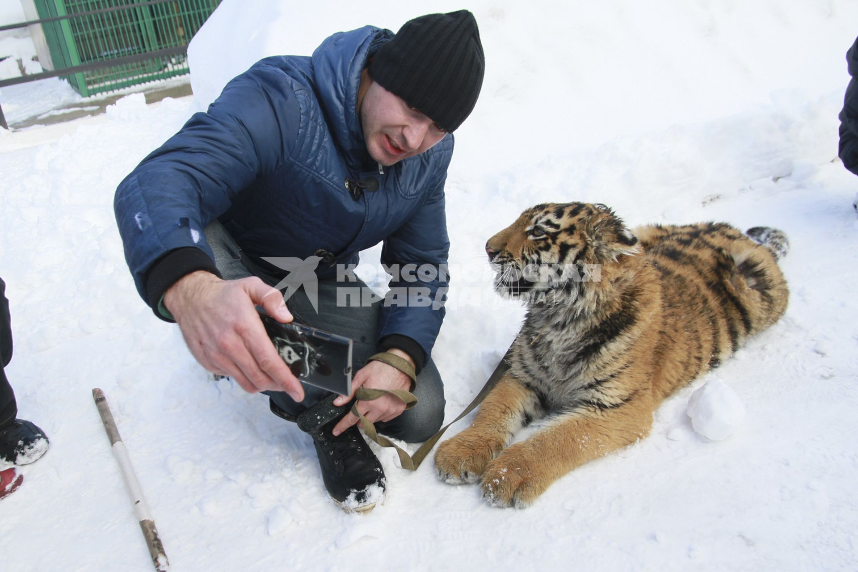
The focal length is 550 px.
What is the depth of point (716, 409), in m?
2.311
